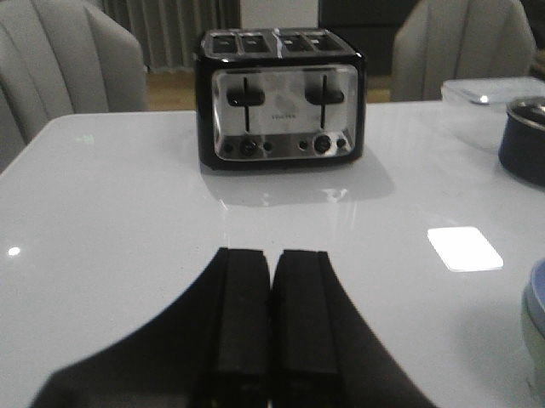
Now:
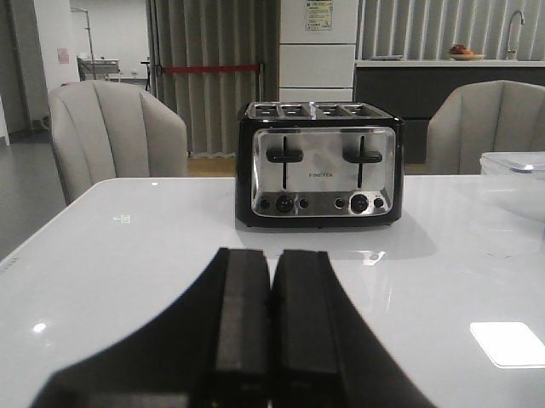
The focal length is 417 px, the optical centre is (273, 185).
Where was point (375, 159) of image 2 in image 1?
[337, 100]
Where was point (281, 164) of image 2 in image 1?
[242, 107]
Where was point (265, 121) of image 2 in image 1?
[223, 60]
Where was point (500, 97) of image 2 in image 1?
[466, 8]
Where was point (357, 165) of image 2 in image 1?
[319, 106]
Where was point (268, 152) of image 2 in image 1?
[229, 94]
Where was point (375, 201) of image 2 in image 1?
[338, 141]
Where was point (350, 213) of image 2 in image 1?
[314, 155]
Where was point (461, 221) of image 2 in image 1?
[420, 154]
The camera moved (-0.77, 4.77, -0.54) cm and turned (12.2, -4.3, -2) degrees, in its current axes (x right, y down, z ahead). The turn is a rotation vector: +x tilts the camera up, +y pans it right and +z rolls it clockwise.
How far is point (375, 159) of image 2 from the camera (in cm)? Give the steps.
In image 1: (337, 100)
Lens distortion: small
Corrected for the turn = (337, 100) rotated by (-12.2, 4.3, 2) degrees = (369, 192)
Disparity in y = 192 − 159 = 33 px
Pixels from centre = 192 − 185 = 7 px
Depth = (focal length × move down − pixels from centre × move ahead) ÷ disparity = (417 × 4.77 − 7 × (-0.54)) ÷ 33 = (1989.09 − (-3.78)) ÷ 33 = 1992.87 ÷ 33 = 60.4 cm
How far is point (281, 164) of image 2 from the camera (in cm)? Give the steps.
In image 1: (242, 107)
Lens distortion: small
Corrected for the turn = (242, 107) rotated by (-12.2, 4.3, 2) degrees = (275, 196)
Disparity in y = 196 − 164 = 32 px
Pixels from centre = 196 − 185 = 11 px
Depth = (focal length × move down − pixels from centre × move ahead) ÷ disparity = (417 × 4.77 − 11 × (-0.54)) ÷ 32 = (1989.09 − (-5.94)) ÷ 32 = 1995.03 ÷ 32 = 62.3 cm
